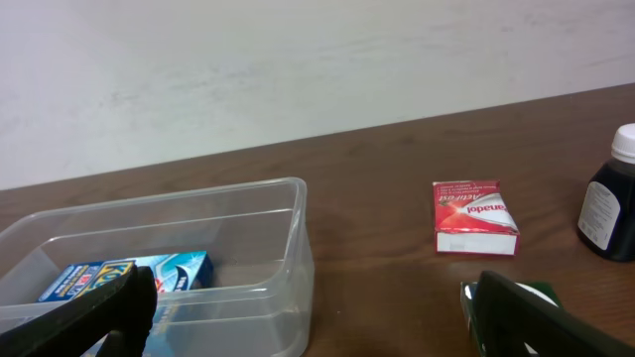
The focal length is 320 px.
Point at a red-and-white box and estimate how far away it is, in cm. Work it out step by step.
Location: (474, 226)
Endpoints: (435, 219), (511, 217)
Span in the image = √((511 - 435)² + (219 - 217)²) = 76 px
True span ≈ 6.7 cm
Depth = focal length · true span / span in the image = 320 · 6.7 / 76 = 28.2 cm
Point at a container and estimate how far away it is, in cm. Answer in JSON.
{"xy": [243, 317], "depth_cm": 21.0}
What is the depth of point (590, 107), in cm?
51.4
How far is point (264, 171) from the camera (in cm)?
54.8
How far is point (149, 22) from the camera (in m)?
0.528
